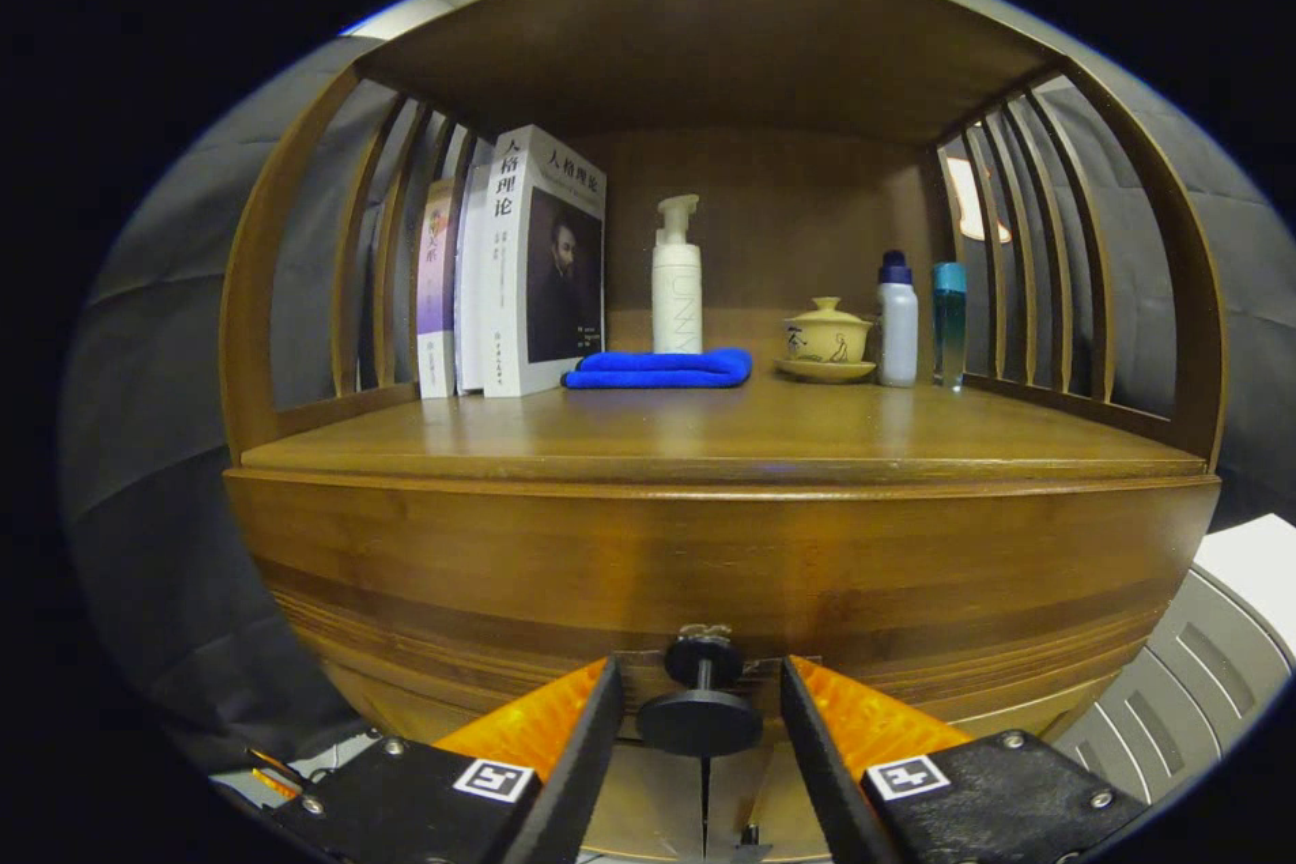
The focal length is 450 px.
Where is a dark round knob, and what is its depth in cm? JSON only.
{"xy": [699, 704], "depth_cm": 10.0}
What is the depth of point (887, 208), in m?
0.386
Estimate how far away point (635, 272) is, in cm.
43.5
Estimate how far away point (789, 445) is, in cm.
14.5
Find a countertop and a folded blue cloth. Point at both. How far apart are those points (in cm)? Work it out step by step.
Countertop: at (713, 437), depth: about 15.9 cm
Folded blue cloth: at (660, 368), depth: about 32.4 cm
Offset across the image: about 8.4 cm
Depth offset = 32.4 - 15.9 = 16.5 cm
Total distance = sqrt(offset across the image^2 + depth offset^2) = sqrt(8.4^2 + 16.5^2) = 18.5 cm
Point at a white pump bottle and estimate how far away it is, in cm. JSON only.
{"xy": [676, 282], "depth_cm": 34.5}
